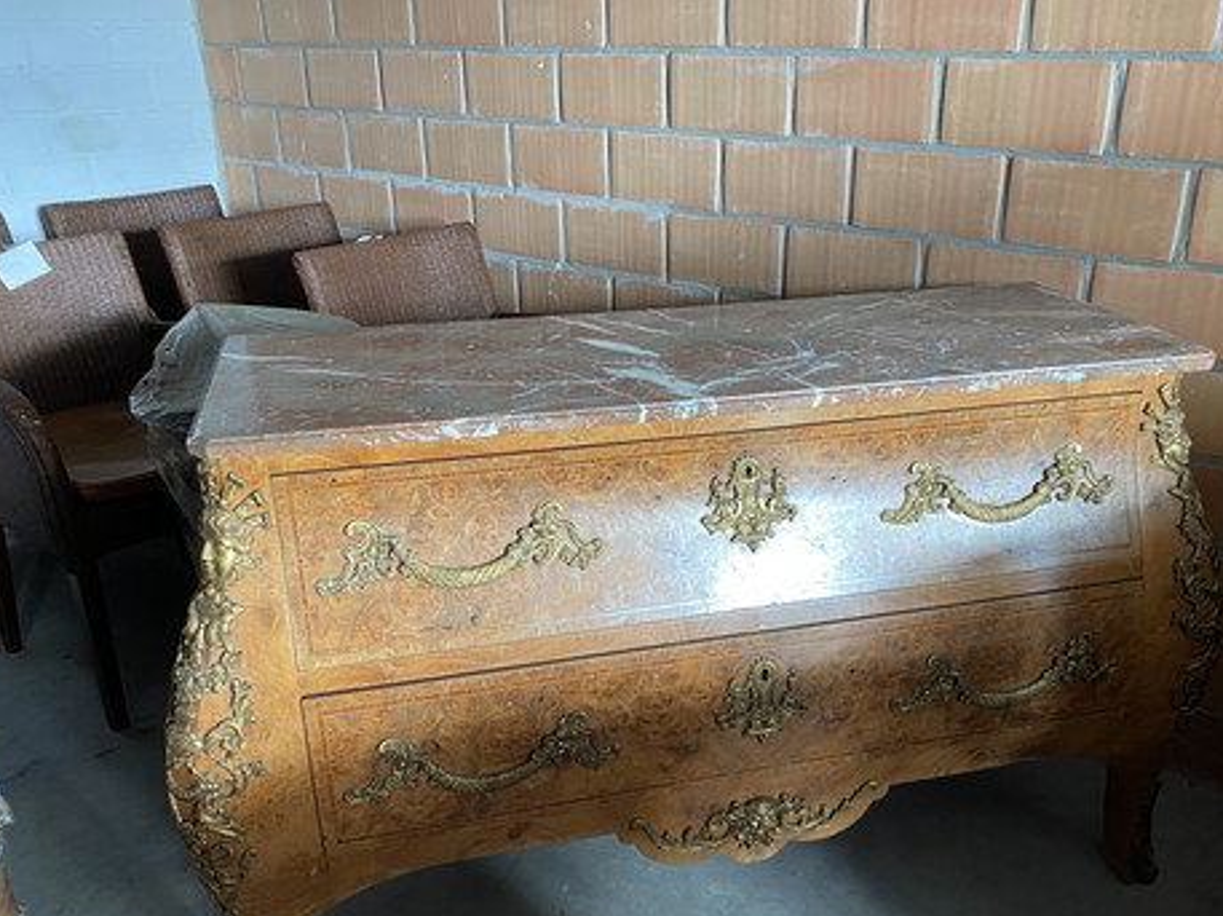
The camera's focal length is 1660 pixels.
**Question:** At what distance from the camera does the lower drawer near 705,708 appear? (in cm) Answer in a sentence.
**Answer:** From the lens, the lower drawer near 705,708 is about 214 centimetres away.

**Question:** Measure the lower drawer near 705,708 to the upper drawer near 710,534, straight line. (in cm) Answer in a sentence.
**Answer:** The direct distance between the lower drawer near 705,708 and the upper drawer near 710,534 works out to 24 centimetres.

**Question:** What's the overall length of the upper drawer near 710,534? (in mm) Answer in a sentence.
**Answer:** Measured along its longest side, the upper drawer near 710,534 is about 1052 millimetres.

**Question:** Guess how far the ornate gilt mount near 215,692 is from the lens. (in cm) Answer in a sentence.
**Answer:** In camera coordinates, the ornate gilt mount near 215,692 has a depth of 195 centimetres.

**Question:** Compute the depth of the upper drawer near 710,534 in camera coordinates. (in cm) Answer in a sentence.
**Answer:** Looking through the camera, the upper drawer near 710,534 is about 207 centimetres away.

